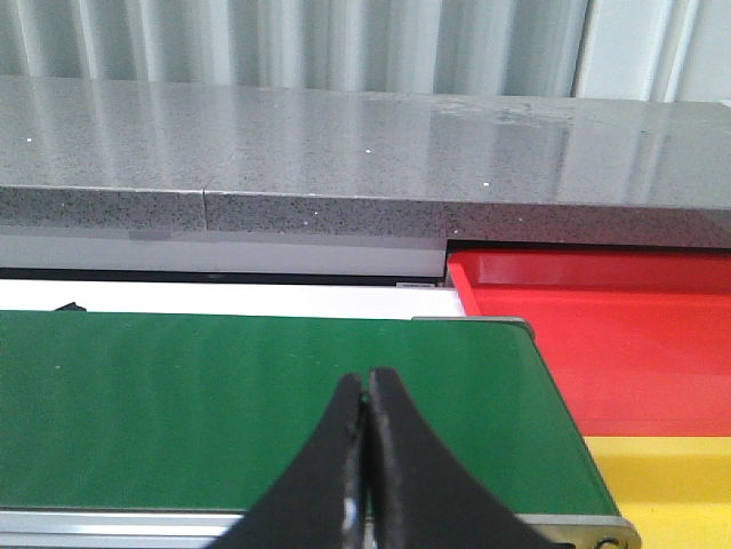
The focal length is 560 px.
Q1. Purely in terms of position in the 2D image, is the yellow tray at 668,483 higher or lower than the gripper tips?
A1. lower

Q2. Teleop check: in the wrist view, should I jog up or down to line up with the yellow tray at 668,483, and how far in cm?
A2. 15.5cm down

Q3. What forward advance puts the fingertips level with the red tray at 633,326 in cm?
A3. 34.2cm

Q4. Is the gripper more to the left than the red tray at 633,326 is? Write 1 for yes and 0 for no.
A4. 1

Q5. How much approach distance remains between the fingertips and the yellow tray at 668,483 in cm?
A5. 15.5cm

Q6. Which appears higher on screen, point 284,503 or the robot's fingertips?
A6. the robot's fingertips

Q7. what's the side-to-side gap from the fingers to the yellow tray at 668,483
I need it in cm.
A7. 16.6cm to the right

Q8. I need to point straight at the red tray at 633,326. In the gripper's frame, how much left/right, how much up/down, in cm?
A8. 22.8cm to the right and 15.3cm down

